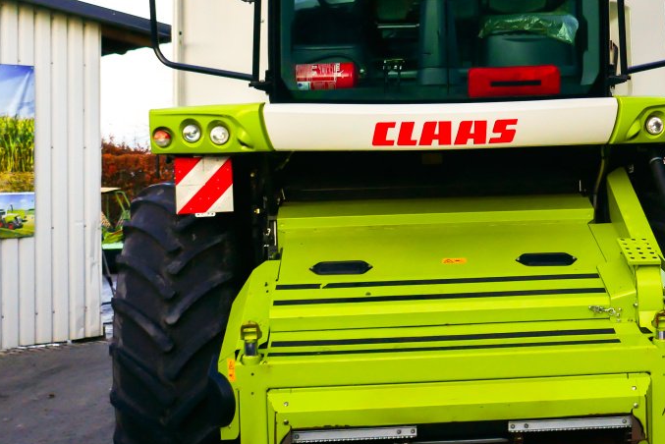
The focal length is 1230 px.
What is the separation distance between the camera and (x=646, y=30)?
5.94 metres

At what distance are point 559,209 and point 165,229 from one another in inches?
61.7

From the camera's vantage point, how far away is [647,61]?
19.5ft

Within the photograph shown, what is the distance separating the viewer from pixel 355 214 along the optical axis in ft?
16.3

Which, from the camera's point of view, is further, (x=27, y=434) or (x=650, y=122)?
(x=27, y=434)

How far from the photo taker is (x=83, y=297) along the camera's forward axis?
1255 cm

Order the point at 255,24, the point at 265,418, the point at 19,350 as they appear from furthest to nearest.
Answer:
the point at 19,350 → the point at 255,24 → the point at 265,418

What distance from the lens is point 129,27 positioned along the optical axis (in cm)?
1275

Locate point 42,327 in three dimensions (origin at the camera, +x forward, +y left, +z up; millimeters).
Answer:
(12209, 2721, -984)

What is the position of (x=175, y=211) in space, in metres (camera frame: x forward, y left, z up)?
(4.94, 0.61, 0.04)

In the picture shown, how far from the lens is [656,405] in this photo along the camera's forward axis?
13.0ft

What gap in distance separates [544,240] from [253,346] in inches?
50.2

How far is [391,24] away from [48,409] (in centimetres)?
467

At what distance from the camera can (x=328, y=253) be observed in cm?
475

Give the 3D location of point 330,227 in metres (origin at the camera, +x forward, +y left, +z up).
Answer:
(4.90, 0.00, -0.02)

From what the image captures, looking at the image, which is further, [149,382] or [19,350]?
[19,350]

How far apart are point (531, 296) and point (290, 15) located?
1621mm

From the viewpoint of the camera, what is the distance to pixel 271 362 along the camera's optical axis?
4.10 m

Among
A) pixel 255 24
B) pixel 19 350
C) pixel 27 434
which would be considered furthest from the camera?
pixel 19 350

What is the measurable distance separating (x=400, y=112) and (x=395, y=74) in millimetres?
594

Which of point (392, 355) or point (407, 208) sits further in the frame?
point (407, 208)

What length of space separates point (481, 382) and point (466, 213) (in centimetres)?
110

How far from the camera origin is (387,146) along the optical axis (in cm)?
458
